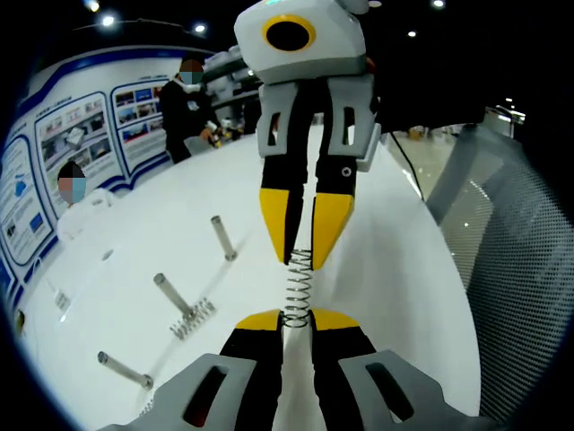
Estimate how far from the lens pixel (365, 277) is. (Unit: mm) 172
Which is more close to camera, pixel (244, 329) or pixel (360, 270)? pixel (244, 329)
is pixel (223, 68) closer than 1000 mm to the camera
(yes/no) no
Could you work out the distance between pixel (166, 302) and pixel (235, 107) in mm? 3054
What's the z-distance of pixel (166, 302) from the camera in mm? 170
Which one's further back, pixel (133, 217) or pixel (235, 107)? pixel (235, 107)
